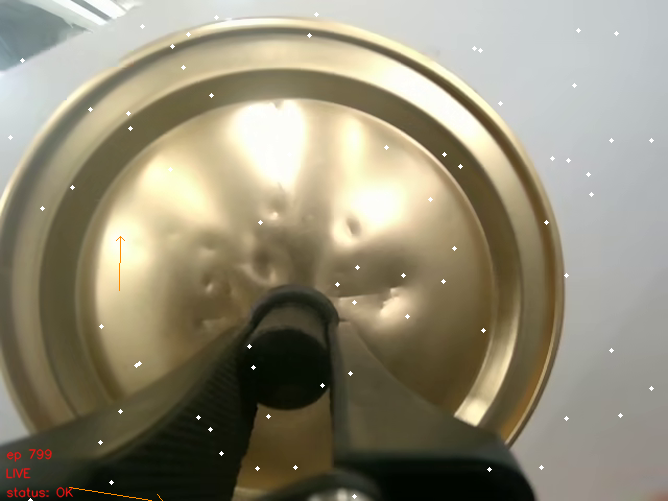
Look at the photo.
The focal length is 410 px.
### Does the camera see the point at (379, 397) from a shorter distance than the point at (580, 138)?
Yes

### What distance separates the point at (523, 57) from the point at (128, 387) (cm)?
39.6 centimeters

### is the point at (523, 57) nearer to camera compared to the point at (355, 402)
No

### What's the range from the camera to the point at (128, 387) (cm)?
14.2 centimeters

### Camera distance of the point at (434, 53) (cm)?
36.7 centimeters

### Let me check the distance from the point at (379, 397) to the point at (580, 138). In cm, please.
40.4 centimeters

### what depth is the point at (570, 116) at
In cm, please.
37.7 centimeters

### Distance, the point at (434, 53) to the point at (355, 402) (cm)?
37.0 centimeters

